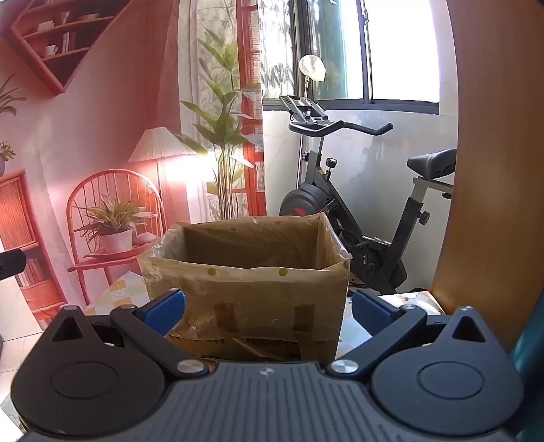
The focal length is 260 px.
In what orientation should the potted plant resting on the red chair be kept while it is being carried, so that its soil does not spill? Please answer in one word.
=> Upright
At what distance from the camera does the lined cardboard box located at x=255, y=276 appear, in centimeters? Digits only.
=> 33.0
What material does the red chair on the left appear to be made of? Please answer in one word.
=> Wood
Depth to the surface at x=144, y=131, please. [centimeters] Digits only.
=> 88.2
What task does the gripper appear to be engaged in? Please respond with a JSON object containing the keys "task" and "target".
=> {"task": "approaching or positioning at an open container", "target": "brown box"}
